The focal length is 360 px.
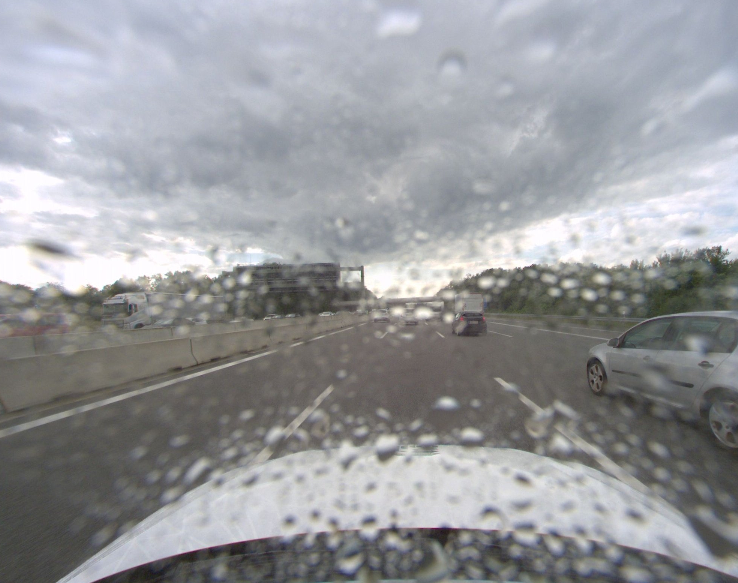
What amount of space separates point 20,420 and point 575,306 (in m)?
65.0

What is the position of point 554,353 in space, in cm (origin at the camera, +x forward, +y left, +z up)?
(1166, -628, -206)

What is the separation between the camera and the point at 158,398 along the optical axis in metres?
6.79

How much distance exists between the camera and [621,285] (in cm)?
4373

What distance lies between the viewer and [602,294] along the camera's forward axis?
47158mm

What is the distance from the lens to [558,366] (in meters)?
8.92

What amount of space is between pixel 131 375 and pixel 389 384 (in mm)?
5908

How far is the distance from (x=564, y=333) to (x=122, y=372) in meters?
21.4

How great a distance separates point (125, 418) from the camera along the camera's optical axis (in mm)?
5545

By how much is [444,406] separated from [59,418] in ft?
18.5

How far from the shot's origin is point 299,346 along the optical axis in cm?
1628

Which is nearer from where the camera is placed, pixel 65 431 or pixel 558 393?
pixel 65 431

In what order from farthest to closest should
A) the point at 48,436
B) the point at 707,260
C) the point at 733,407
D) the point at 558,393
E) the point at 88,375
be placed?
the point at 707,260 > the point at 88,375 > the point at 558,393 > the point at 48,436 > the point at 733,407

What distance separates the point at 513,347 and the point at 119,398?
1224cm

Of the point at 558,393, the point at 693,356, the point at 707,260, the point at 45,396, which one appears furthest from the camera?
the point at 707,260

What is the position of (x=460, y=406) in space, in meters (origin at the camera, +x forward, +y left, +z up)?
(5.57, -1.46, -1.80)

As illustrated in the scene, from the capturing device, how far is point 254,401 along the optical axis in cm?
639

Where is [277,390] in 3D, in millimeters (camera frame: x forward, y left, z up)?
(7226, 1747, -1921)

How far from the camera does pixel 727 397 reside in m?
3.32

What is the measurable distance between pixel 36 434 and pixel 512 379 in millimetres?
7882

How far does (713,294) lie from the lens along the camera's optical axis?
29.0m

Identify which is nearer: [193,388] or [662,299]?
[193,388]

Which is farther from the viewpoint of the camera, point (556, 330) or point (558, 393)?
point (556, 330)
